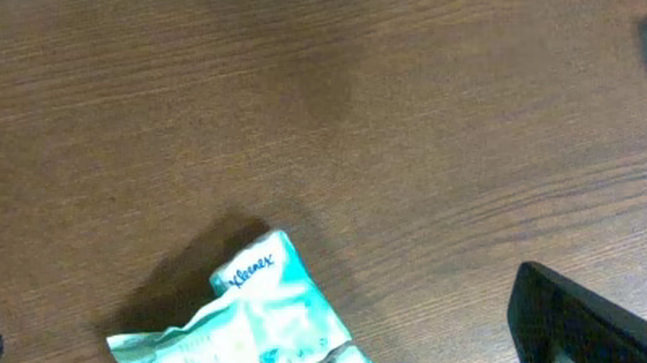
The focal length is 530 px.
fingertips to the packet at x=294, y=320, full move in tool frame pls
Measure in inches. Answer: right 0.9 in; down 6.6 in; forward 5.8 in
